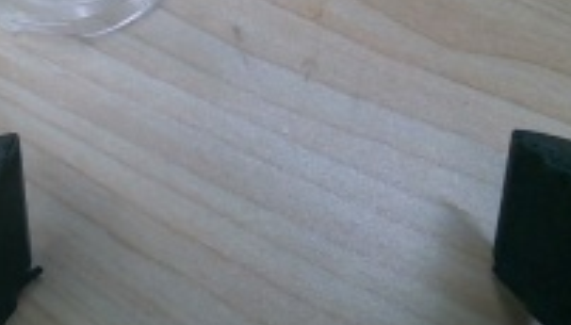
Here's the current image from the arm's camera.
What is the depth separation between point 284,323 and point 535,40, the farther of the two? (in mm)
31 mm

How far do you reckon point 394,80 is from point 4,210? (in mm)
77 mm

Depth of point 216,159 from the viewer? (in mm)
111 mm

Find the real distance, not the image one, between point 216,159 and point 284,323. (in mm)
31 mm

